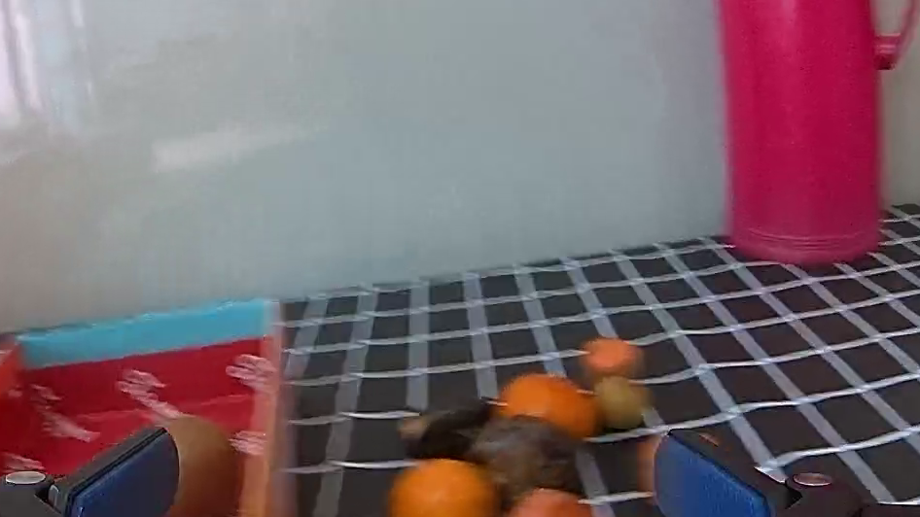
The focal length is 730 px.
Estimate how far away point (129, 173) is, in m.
0.585
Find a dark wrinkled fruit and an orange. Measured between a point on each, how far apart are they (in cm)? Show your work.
Dark wrinkled fruit: at (524, 454), depth ≈ 27.8 cm
Orange: at (443, 502), depth ≈ 25.6 cm
Gap in the image plane ≈ 3.5 cm
Depth gap = 27.8 - 25.6 = 2.2 cm
Distance = sqrt(gap in the image plane^2 + depth gap^2) = sqrt(3.5^2 + 2.2^2) = 4.1 cm
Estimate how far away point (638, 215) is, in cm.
59.3
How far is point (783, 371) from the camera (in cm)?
35.7
